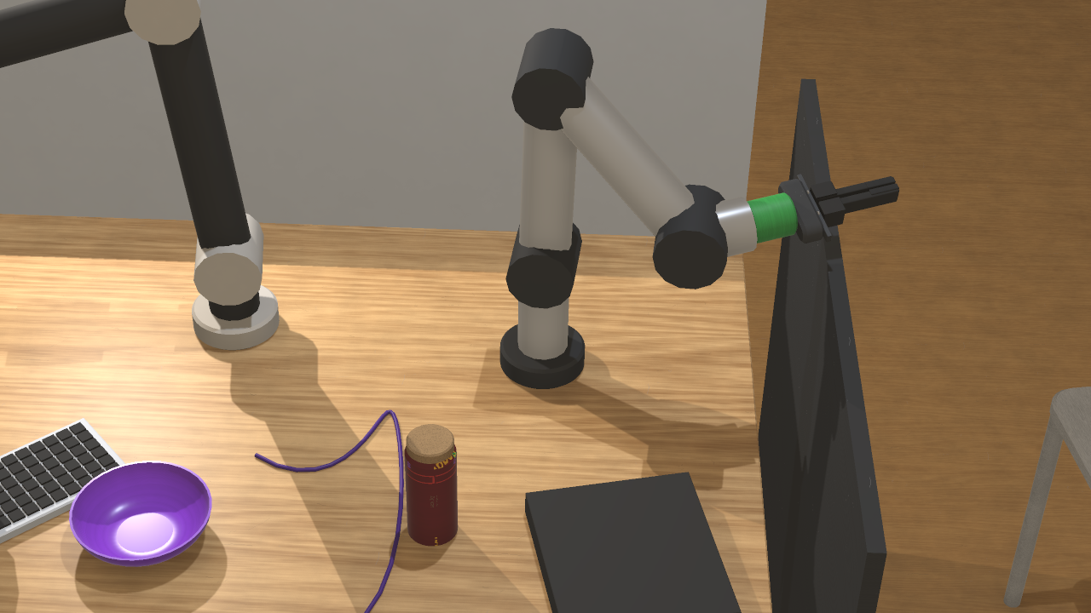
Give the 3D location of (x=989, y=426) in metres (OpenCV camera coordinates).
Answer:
(0.841, 0.228, 3.499)

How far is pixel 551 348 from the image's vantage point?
2.459 m

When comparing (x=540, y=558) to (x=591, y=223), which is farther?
(x=591, y=223)

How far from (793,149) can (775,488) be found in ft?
1.644

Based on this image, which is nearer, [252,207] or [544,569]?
[544,569]

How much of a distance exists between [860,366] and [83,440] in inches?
69.13

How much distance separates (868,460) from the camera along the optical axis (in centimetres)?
198.0

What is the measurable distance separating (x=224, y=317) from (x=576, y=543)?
0.629m

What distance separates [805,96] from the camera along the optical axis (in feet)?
8.358

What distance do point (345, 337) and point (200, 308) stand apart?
0.202 meters

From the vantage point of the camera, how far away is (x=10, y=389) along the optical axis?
2.455 meters

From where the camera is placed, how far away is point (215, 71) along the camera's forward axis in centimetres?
270.5

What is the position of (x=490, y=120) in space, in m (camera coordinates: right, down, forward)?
(-0.081, -0.276, 2.741)

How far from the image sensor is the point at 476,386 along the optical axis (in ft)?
8.127

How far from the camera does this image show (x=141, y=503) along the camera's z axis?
89.96 inches

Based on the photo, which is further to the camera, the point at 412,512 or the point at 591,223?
the point at 591,223

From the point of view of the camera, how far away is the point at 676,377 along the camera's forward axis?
8.195ft
